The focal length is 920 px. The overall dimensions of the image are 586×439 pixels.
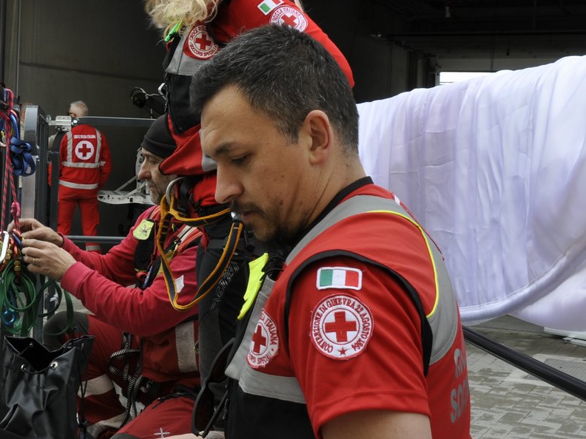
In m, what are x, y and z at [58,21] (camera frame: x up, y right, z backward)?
(2.95, -3.48, -13.36)

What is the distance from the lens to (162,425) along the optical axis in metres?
2.85

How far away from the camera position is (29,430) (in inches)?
97.1

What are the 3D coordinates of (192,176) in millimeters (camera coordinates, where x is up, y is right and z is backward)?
(136, -315, -2868)

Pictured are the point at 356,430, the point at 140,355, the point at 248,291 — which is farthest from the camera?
the point at 140,355

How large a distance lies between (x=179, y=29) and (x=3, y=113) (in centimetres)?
67

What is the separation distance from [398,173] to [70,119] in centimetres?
363

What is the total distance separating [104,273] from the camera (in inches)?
146

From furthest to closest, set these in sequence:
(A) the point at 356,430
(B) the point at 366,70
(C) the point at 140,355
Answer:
(B) the point at 366,70 > (C) the point at 140,355 > (A) the point at 356,430

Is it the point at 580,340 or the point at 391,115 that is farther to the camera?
the point at 580,340

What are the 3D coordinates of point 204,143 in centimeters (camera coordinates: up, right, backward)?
(13, -15, -159)

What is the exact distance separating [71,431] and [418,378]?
157 centimetres

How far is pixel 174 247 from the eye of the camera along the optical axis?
2.93m

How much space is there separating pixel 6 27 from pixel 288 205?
1049 centimetres

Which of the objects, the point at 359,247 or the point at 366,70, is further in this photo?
the point at 366,70

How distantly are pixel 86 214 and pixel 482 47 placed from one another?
14465 mm

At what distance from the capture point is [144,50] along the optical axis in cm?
1705

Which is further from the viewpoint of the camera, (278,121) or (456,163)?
(456,163)

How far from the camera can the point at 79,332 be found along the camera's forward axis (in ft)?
13.0

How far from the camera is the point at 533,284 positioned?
228 cm

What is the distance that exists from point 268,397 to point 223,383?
620mm

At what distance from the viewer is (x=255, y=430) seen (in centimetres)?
153

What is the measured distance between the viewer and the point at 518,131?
91.5 inches
